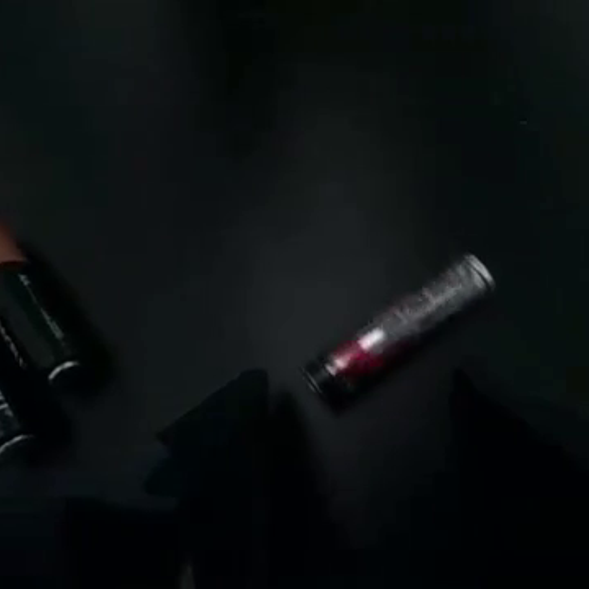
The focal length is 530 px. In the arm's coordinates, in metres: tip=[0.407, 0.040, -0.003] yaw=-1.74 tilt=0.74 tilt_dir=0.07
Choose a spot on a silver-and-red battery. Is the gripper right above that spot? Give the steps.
Silver-and-red battery: at (403, 328)
Where the gripper would land: (359, 385)
Gap right in the picture ≈ 0.009 m
Gap up in the picture ≈ 0.011 m
Picture right, in the arm's axes = (cos(yaw), sin(yaw)) = (cos(-1.74), sin(-1.74)) = (-0.168, -0.986)
Picture up, in the arm's axes = (-sin(yaw), cos(yaw)) = (0.986, -0.168)
Move = gap right · picture right + gap up · picture up = 0.009 · (-0.168, -0.986) + 0.011 · (0.986, -0.168) = (0.009, -0.011) m
New position = tip + move = (0.407, 0.040) + (0.009, -0.011) = (0.416, 0.029) m
Length of the move = √(0.009² + (-0.011)²) = 0.014 m
Lined up (within 0.02 m)? 0.014 < 0.02, so yes
